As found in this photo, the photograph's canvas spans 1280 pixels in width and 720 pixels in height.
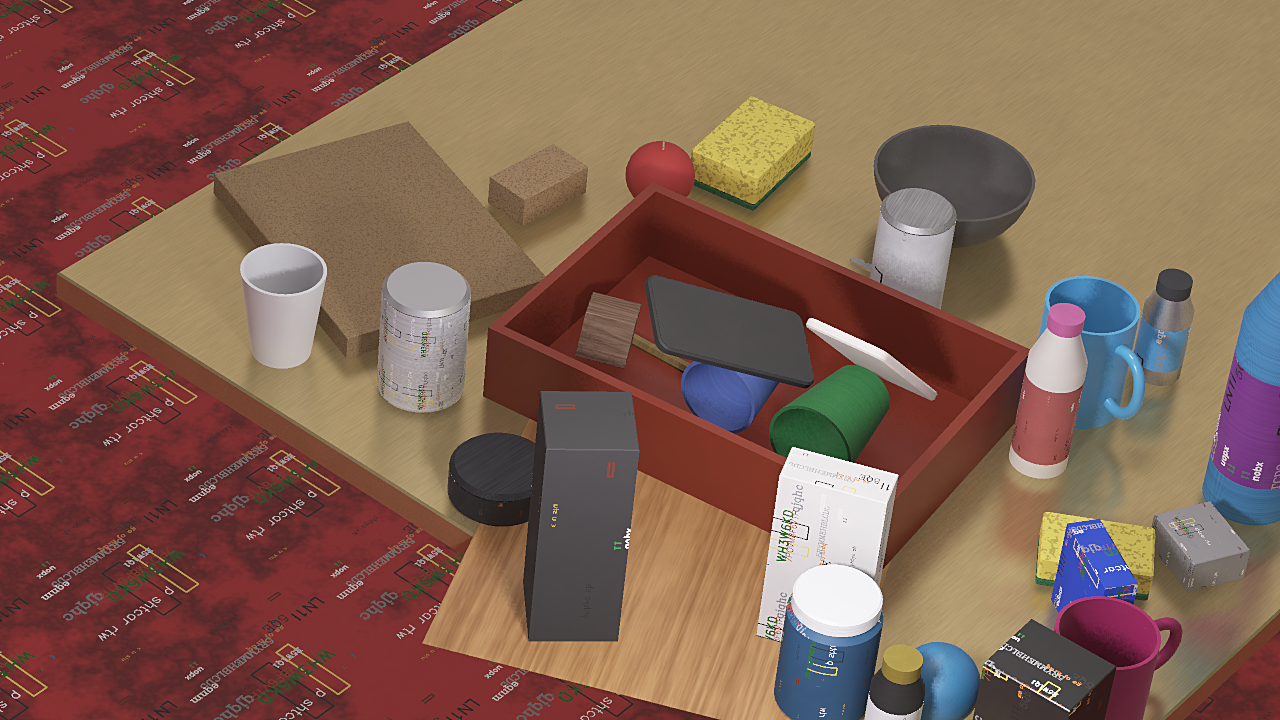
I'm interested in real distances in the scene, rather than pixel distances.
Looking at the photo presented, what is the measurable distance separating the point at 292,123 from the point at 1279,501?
196.6 cm

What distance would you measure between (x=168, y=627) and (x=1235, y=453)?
139.2cm

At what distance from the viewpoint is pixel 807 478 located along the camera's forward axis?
112.44 inches

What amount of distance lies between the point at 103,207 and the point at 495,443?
164.4cm

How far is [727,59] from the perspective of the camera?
358.8cm

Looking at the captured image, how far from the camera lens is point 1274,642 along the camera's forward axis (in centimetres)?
416.2

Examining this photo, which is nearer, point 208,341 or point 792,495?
point 792,495

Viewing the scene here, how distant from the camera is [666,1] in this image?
365.7 cm

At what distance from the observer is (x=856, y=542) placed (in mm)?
2873

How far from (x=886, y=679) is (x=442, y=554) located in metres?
1.400

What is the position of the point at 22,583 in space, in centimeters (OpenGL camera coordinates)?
(-67.2, -24.3, -406.3)

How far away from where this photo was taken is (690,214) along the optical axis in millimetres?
3277

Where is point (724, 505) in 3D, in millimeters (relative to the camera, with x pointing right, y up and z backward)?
(69, -120, -3073)

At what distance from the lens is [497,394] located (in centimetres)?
315.3

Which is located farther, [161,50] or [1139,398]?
[161,50]

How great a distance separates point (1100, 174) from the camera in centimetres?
349.3

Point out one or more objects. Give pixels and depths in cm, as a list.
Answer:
- bottle (897, 686): 281.4 cm
- cup (282, 302): 311.3 cm

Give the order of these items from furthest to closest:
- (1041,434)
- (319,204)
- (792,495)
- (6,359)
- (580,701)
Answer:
1. (6,359)
2. (580,701)
3. (319,204)
4. (1041,434)
5. (792,495)
